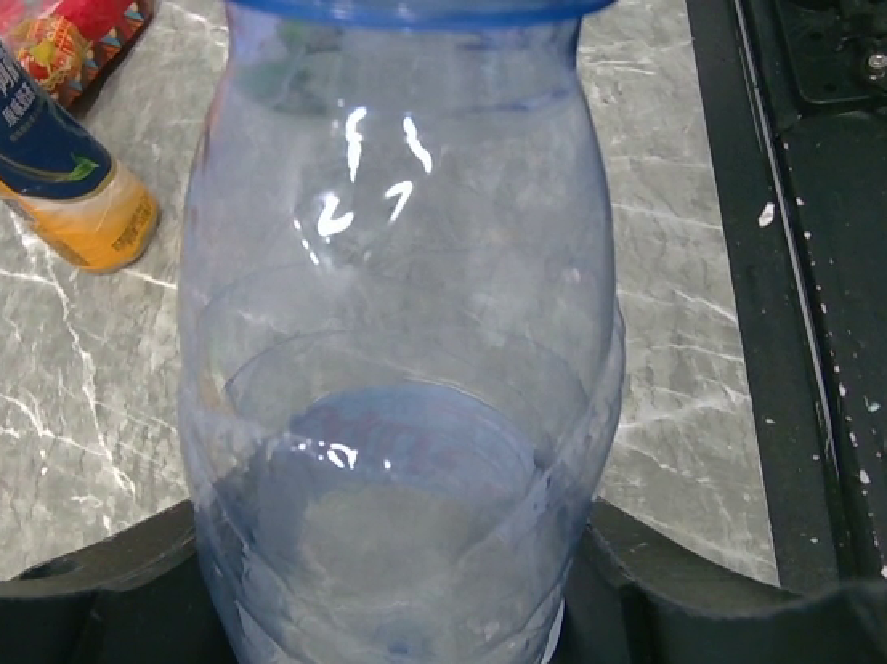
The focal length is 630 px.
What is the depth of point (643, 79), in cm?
36.8
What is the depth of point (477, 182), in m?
0.36
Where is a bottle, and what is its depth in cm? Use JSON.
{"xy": [403, 324], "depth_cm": 32.6}
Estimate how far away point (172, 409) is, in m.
0.34
